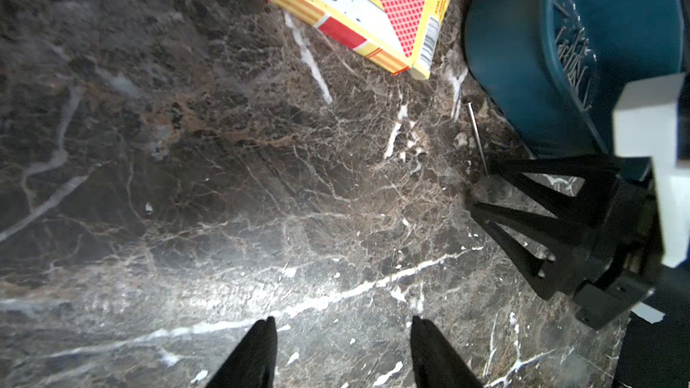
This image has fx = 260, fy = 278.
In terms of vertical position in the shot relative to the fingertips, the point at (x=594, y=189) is further up.
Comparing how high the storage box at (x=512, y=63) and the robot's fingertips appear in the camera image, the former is higher.
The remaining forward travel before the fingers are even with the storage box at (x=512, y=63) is 0.13 metres.
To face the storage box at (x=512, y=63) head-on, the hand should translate 0.12 metres to the right and 0.08 metres up.
